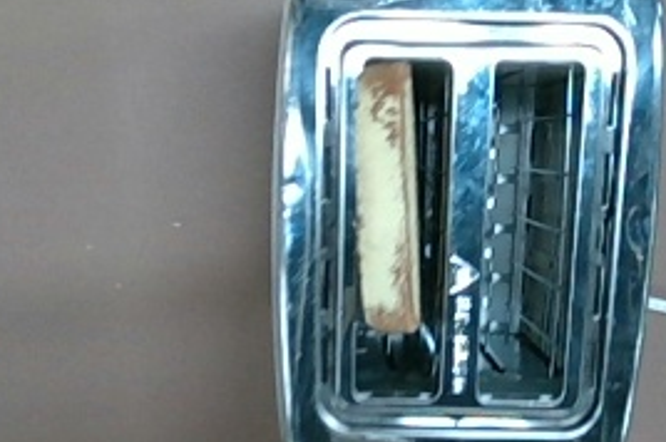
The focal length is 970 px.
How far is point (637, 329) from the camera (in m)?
0.403
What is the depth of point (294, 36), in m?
0.379
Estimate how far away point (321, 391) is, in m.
0.407
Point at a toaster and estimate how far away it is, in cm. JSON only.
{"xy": [470, 88], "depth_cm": 38.0}
